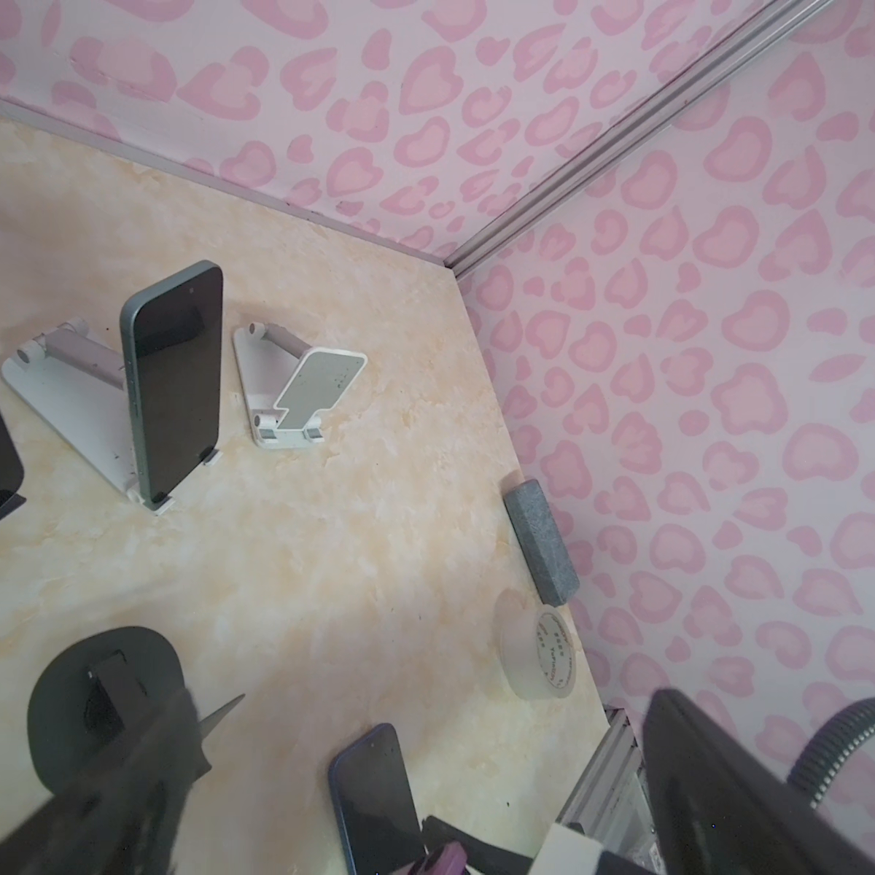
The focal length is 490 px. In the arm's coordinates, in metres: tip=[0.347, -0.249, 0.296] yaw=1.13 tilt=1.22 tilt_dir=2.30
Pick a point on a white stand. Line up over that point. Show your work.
White stand: at (71, 395)
Spot straight below the gripper: (29, 752)
Error right in the picture ≈ -0.049 m (measured parallel to the ground, though from here the point appears right of the landing spot)
Error up in the picture ≈ 0.191 m
Picture right, in the arm's axes = (cos(yaw), sin(yaw)) = (cos(1.13), sin(1.13)) = (0.427, 0.904)
Picture up, in the arm's axes = (-sin(yaw), cos(yaw)) = (-0.904, 0.427)
Move = error right × picture right + error up × picture up = -0.049 × (0.427, 0.904) + 0.191 × (-0.904, 0.427) = (-0.194, 0.037) m
New position = tip + move = (0.347, -0.249) + (-0.194, 0.037) = (0.153, -0.212) m
Distance to move = √((-0.194)² + 0.037²) = 0.197 m
Lined up before the move (within 0.02 m)? 0.197 ≥ 0.02, so no
